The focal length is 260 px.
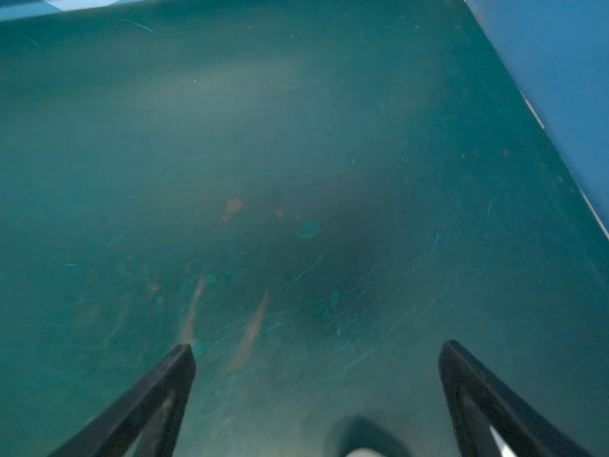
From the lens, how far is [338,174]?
23.0 centimetres

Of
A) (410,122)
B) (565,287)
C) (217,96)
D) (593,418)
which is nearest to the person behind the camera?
(593,418)

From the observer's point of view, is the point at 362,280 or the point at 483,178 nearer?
the point at 362,280

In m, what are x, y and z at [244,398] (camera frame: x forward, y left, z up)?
(0.183, 0.040, -0.107)

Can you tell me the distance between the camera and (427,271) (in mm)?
201

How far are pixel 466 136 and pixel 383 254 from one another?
0.140 m

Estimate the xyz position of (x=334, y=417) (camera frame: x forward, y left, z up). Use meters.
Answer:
(0.177, -0.020, -0.115)

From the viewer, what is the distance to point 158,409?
8.4 cm

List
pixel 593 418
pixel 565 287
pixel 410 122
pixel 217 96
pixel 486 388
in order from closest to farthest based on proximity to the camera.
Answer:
1. pixel 486 388
2. pixel 593 418
3. pixel 565 287
4. pixel 410 122
5. pixel 217 96

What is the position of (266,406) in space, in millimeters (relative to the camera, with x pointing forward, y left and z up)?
(181, 25, -110)

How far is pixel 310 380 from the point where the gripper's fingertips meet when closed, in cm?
10.2

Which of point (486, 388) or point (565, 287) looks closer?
point (486, 388)

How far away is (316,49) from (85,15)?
0.304 meters

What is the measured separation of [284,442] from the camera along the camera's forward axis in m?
0.175

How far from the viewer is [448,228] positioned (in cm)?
21.1

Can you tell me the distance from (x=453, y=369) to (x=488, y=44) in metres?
0.338

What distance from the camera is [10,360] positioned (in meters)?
0.198

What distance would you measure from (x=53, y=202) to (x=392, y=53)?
14.35 inches

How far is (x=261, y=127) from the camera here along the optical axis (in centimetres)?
25.0

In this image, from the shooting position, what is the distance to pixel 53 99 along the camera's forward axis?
27.3cm

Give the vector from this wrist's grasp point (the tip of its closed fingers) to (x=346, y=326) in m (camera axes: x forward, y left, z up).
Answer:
(0.095, -0.030, -0.023)

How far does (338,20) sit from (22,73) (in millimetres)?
370

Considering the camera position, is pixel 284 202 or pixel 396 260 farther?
pixel 284 202

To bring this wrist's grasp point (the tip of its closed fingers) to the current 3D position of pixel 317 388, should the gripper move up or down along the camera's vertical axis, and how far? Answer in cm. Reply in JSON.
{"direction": "down", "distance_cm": 5.8}

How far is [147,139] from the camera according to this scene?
0.826ft

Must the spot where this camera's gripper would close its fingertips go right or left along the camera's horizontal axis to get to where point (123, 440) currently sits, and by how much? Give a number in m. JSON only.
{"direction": "left", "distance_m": 0.045}

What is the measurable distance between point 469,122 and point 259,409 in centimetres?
29.1
